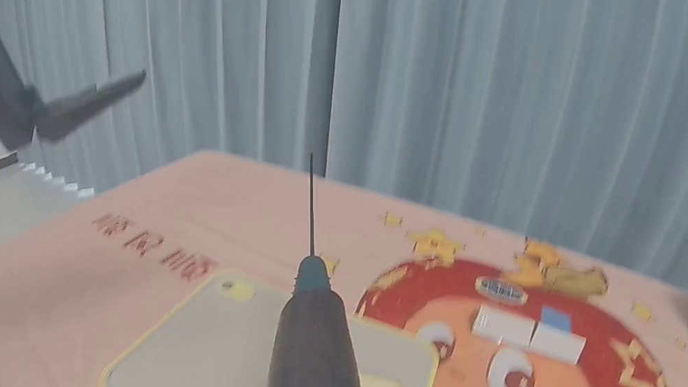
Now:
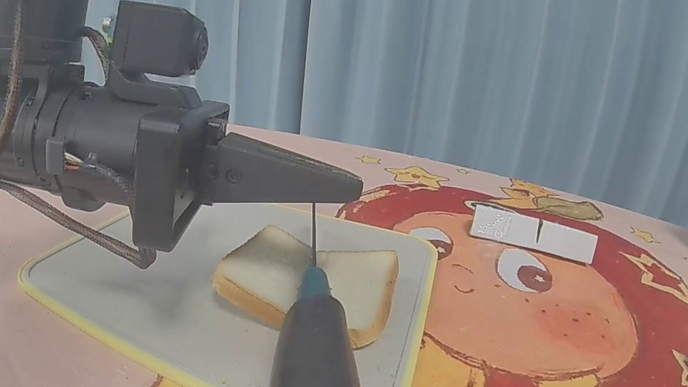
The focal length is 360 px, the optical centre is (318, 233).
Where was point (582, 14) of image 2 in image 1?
[617, 41]
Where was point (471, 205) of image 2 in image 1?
[480, 285]
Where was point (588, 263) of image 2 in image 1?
[573, 363]
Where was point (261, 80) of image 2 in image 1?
[289, 93]
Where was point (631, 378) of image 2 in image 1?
out of view
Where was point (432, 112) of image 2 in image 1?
[458, 133]
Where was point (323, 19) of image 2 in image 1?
[352, 36]
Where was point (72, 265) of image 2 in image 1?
[141, 374]
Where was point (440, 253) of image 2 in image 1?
[441, 357]
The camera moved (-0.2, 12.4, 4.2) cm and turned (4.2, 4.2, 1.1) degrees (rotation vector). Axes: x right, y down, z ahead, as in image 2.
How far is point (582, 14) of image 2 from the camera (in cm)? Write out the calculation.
Same point in image 1: (617, 41)
Lens distortion: too large to triangulate
Depth: about 70.8 cm
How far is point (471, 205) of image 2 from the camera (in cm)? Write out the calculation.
Same point in image 1: (480, 285)
Lens distortion: too large to triangulate
Depth: about 38.8 cm
